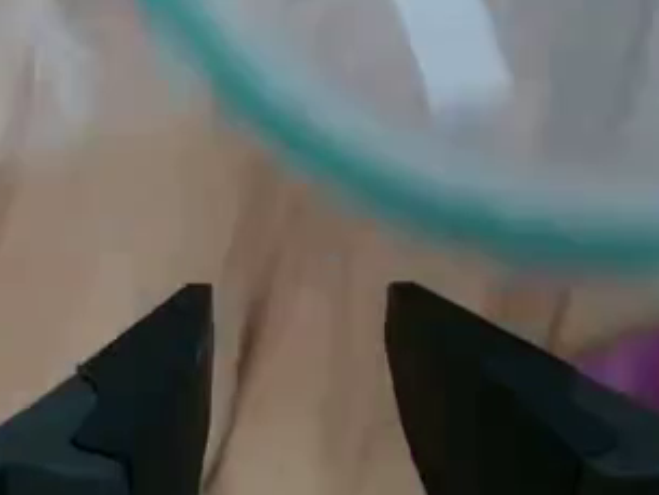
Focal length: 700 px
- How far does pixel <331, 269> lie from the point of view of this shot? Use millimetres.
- Roughly 191 millimetres
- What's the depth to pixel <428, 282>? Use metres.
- Roughly 0.187 metres
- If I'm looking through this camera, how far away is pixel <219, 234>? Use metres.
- Roughly 0.192 metres
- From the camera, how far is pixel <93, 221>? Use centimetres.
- Roughly 19.2 centimetres
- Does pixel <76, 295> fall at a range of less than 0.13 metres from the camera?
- No
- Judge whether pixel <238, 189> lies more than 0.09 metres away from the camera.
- Yes
